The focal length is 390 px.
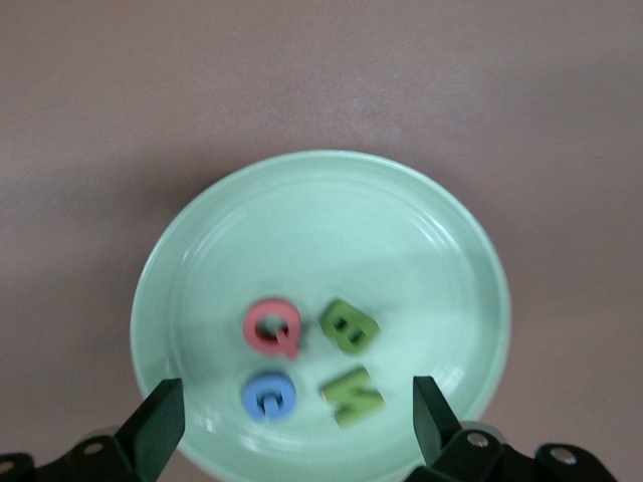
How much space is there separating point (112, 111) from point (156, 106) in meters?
0.02

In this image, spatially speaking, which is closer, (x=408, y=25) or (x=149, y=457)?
(x=149, y=457)

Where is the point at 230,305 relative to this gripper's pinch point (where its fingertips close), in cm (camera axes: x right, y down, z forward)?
(-4.2, -2.4, 5.5)

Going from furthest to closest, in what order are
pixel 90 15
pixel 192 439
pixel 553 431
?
pixel 553 431, pixel 192 439, pixel 90 15

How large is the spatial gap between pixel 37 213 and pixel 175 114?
90mm

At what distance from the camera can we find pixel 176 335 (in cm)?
21.3

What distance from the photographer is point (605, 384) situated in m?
0.25

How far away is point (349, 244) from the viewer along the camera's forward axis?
8.51 inches

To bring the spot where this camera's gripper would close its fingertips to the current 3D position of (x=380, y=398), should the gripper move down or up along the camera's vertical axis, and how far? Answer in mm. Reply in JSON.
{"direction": "down", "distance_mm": 35}

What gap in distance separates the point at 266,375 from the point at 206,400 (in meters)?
0.04

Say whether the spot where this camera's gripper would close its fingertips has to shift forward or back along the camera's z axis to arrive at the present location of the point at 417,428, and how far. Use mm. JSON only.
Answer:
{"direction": "back", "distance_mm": 23}

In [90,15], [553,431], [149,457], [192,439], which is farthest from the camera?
[553,431]

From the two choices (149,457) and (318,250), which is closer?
(149,457)

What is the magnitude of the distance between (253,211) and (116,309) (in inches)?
3.83

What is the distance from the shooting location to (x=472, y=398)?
221 mm

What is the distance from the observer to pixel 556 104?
0.691 ft

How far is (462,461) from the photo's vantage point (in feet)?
0.31

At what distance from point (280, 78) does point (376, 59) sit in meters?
0.05

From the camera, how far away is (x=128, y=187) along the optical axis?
203 mm

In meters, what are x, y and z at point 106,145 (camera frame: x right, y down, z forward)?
(-0.111, -0.050, 0.198)

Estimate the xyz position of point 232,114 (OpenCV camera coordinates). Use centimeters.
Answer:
(-4.7, -6.6, 19.9)

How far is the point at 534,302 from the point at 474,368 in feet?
0.19

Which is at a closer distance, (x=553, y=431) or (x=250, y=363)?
(x=250, y=363)

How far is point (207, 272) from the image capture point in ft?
0.69

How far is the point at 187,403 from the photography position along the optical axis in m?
0.22

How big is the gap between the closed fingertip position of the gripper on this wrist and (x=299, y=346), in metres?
0.07

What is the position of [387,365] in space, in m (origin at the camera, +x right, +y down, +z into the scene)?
(0.038, 0.074, 0.235)
